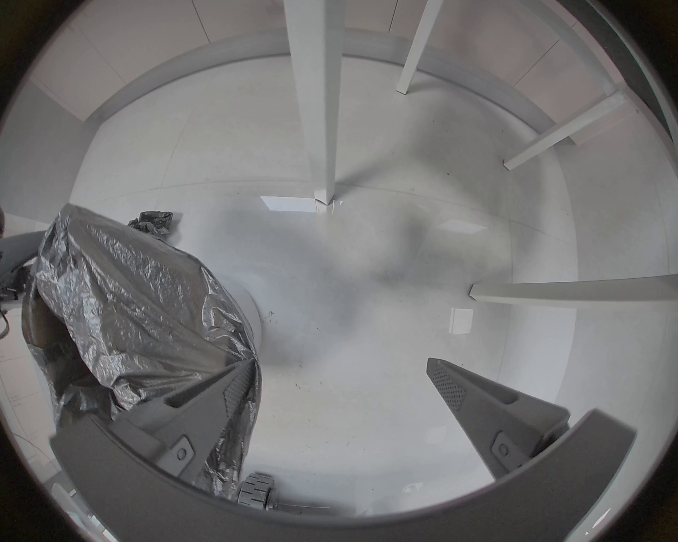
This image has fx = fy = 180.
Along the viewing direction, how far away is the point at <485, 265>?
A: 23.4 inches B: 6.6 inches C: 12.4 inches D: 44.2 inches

C

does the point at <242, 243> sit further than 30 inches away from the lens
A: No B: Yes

A

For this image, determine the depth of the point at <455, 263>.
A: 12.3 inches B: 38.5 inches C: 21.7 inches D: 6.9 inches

A

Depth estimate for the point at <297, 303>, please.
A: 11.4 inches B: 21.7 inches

A

